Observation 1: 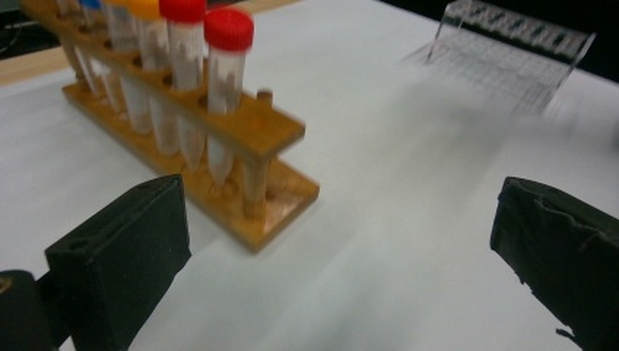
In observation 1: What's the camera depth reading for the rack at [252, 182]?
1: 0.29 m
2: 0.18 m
2: 0.18 m
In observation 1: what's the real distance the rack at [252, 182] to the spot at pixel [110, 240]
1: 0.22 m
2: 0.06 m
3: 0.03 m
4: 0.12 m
4: 0.12 m
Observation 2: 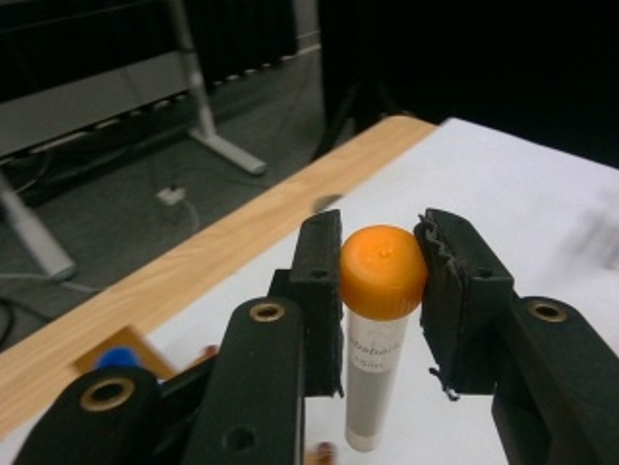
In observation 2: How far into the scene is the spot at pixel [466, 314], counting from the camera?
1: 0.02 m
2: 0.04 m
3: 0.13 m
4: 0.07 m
4: 0.07 m
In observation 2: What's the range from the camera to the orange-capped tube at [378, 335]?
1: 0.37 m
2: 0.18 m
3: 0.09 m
3: 0.09 m
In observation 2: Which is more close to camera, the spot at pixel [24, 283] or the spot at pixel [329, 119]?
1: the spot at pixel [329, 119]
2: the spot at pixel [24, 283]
2: the spot at pixel [24, 283]
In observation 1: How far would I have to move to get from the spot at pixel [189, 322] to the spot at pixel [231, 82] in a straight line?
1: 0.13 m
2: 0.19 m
1: 0.13 m
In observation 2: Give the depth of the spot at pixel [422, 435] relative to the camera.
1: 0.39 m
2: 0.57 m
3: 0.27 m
3: 0.27 m
